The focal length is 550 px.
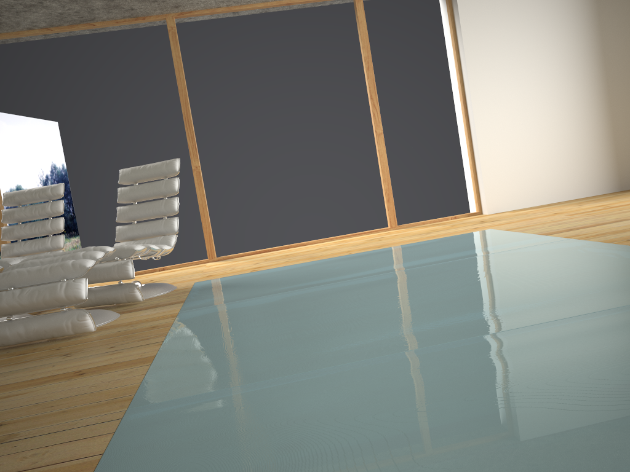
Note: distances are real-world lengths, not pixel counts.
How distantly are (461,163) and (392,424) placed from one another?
4801 mm

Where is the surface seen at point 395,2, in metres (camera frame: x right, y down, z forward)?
(0.82, -2.23, 5.59)

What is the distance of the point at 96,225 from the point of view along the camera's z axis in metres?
5.27

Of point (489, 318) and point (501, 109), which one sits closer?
point (489, 318)

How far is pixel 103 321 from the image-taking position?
3101 mm

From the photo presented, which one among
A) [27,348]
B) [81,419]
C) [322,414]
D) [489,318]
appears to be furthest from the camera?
[27,348]

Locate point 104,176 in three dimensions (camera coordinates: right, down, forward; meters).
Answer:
(-2.03, -0.42, 5.26)

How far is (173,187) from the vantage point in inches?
164

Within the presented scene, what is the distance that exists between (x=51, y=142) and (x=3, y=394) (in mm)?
3697

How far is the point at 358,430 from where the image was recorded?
1.27m

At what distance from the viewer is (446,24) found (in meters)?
5.67

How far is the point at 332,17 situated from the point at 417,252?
2858 millimetres

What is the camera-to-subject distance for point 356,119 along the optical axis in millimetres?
5579

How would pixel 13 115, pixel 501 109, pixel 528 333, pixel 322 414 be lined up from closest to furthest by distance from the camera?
pixel 322 414 < pixel 528 333 < pixel 13 115 < pixel 501 109

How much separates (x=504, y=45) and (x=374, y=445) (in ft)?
17.4

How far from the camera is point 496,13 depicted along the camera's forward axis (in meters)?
5.58

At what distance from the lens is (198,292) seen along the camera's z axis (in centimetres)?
368

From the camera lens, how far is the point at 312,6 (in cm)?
547

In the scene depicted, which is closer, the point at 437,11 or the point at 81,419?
the point at 81,419

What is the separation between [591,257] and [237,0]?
399cm

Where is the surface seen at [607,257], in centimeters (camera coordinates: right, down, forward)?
(144, 19, 268)

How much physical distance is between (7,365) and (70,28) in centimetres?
376

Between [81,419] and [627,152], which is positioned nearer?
[81,419]
